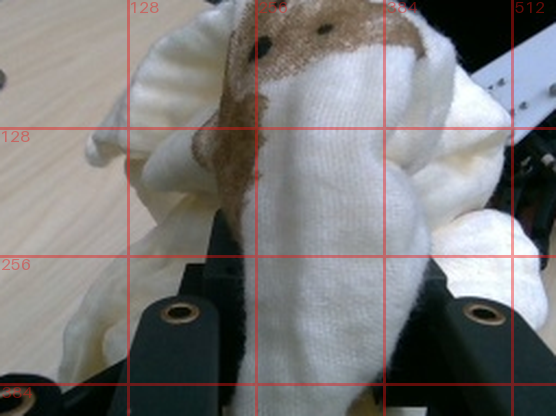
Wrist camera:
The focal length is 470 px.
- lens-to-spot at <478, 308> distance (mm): 74
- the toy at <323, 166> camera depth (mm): 67
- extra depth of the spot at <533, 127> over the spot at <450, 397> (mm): 203
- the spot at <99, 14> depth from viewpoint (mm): 469
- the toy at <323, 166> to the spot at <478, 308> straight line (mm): 33
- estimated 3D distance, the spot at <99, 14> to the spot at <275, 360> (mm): 489
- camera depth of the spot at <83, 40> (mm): 438
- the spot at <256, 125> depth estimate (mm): 74
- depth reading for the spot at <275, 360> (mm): 71
